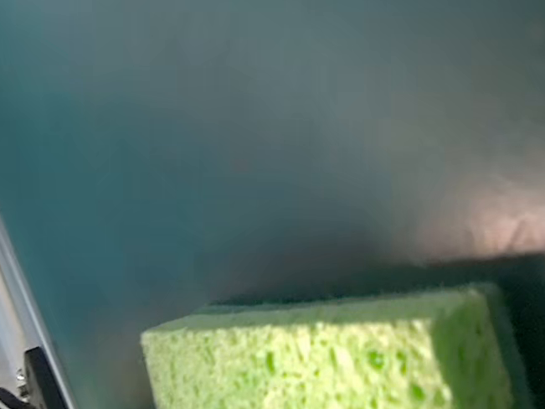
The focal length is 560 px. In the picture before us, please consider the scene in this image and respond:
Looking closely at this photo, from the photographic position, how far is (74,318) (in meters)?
0.335

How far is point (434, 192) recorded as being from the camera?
9.6cm

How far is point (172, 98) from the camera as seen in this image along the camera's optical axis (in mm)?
175

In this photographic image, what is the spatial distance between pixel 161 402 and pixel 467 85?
123 mm

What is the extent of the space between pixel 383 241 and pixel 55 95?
21.8 cm

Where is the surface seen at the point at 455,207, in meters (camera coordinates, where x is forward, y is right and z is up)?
(0.093, 0.032, 0.000)

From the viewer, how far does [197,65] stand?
0.519 feet

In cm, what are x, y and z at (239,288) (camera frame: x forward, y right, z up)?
(16.5, -0.8, -2.2)

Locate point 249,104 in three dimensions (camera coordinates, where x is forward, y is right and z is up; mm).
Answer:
(140, -4, 23)

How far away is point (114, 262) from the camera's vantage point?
25.6cm

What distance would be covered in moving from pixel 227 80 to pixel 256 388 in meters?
0.071

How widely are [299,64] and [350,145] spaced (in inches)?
0.84

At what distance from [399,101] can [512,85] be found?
23 millimetres

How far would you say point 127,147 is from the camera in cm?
21.6

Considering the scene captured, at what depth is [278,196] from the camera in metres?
0.138

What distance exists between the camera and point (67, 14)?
0.243 m

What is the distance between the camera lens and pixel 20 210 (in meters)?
0.406

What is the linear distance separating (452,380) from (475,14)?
51mm
